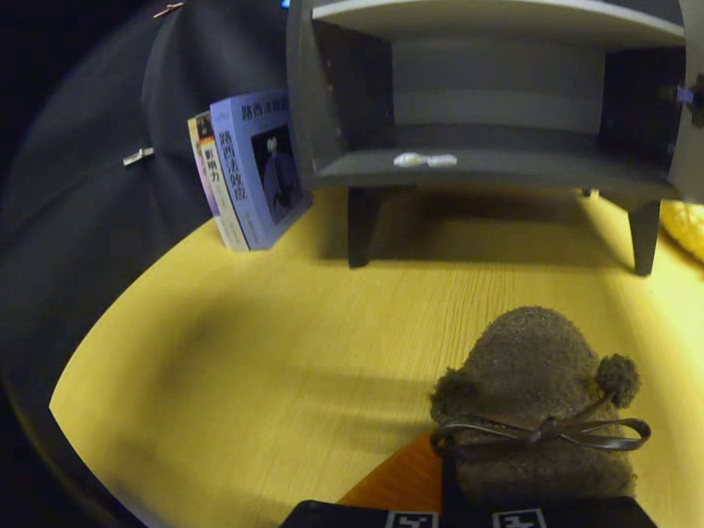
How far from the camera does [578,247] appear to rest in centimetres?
14.9

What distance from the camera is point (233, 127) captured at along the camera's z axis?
0.162 m

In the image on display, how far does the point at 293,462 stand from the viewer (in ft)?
0.297

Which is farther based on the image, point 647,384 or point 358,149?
point 358,149

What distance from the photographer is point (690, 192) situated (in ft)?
0.247

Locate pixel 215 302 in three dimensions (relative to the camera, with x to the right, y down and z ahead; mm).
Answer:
(-82, 23, 179)

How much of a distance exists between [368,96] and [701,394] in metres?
0.241

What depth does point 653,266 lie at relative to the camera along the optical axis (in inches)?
4.70

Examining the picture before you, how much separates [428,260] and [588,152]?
109 millimetres

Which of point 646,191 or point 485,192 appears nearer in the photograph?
point 646,191

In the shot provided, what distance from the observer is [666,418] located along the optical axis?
0.189 feet

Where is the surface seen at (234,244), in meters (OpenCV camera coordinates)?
(-0.084, -0.017, 0.220)

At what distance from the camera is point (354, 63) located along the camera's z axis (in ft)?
0.492

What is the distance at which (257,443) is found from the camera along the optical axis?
100 mm

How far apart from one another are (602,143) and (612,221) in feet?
0.207

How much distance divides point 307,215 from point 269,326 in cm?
12.6

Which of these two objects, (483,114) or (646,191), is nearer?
(646,191)
